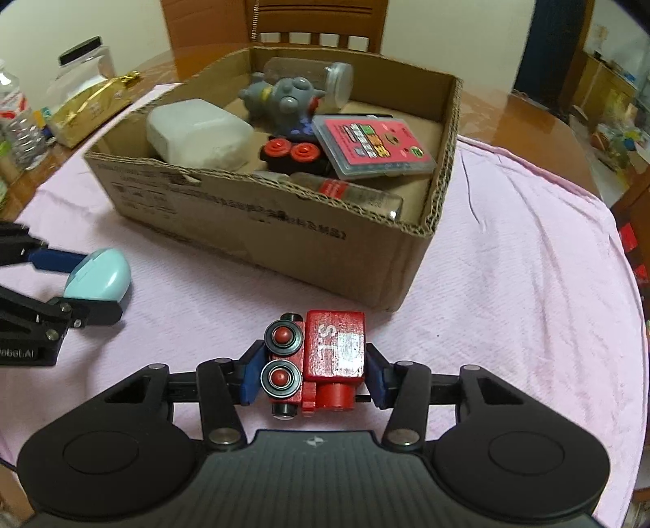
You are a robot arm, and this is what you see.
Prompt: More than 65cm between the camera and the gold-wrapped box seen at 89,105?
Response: No

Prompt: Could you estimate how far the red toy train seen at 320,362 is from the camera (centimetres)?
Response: About 12.3cm

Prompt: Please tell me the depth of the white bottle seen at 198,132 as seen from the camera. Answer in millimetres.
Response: About 183mm

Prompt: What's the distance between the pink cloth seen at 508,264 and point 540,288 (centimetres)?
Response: About 3.3cm

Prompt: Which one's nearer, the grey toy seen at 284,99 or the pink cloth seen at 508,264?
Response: The pink cloth

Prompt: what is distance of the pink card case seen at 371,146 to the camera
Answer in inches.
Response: About 7.6in

